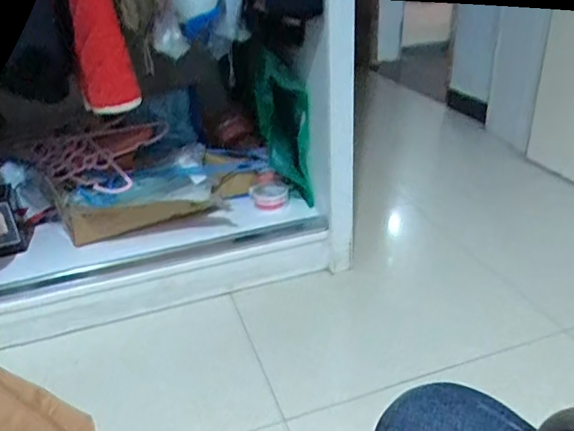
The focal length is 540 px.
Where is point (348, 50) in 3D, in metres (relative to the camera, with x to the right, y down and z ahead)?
(0.108, -0.290, 0.943)

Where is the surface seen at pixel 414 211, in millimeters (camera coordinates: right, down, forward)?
(350, -12, 1473)

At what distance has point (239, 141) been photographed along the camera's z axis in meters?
1.35

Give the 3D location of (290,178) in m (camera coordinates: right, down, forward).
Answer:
(0.007, -0.085, 1.242)

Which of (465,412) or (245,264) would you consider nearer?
(465,412)

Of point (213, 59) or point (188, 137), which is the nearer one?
point (213, 59)

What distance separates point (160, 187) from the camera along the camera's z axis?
4.043 ft

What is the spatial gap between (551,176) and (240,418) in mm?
1173

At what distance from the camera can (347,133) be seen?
1033mm

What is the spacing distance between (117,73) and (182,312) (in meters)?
0.49

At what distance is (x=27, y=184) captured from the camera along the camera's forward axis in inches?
47.79

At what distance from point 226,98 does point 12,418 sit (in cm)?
95.1

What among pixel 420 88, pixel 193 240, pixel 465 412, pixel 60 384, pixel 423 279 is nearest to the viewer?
pixel 465 412

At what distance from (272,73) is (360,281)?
0.53 metres

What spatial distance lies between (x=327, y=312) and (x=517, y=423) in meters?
0.92

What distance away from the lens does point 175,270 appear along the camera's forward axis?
44.19 inches

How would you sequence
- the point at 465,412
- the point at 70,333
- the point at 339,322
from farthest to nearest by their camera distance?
the point at 339,322 → the point at 70,333 → the point at 465,412

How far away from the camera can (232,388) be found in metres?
0.96

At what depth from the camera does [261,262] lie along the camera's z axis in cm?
116.5

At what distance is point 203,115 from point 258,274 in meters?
0.45

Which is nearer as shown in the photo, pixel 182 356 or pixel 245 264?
pixel 182 356

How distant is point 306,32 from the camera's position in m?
1.00

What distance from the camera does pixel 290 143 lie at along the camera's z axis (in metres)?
1.20
